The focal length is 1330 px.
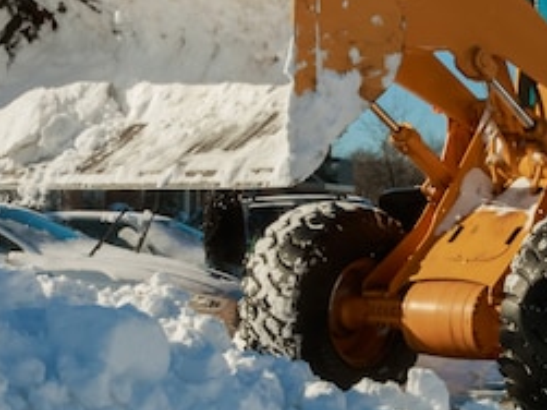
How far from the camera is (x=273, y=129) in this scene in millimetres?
5990

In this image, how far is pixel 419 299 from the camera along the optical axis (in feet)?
24.0

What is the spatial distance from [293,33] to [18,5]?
2053 mm

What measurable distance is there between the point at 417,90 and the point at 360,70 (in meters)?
1.42

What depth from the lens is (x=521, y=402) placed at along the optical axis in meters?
6.76

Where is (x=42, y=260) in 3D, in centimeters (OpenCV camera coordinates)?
(-181, 43, 1043)

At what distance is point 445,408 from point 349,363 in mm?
1818

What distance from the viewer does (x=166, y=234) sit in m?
13.1

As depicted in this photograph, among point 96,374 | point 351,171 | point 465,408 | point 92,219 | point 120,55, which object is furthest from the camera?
point 351,171

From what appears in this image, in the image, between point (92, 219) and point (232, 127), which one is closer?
point (232, 127)

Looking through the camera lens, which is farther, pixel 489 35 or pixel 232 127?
pixel 489 35

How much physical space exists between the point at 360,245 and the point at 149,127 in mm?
2005

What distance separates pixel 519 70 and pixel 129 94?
2412mm

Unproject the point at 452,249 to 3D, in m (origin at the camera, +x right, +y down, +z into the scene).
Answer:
(1.01, 0.25, 7.55)

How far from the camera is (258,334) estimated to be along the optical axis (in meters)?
7.91

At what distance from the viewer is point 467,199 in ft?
25.9

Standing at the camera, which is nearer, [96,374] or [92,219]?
[96,374]

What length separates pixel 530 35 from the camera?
25.0 feet

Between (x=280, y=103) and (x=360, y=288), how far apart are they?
88.1 inches

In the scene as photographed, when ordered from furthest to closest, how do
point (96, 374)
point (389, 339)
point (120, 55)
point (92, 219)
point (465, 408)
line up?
point (92, 219) > point (389, 339) > point (120, 55) > point (465, 408) > point (96, 374)

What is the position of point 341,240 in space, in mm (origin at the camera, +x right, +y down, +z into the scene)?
(406, 216, 8021)

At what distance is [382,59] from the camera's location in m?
6.31

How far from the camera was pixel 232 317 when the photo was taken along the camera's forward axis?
9.89m
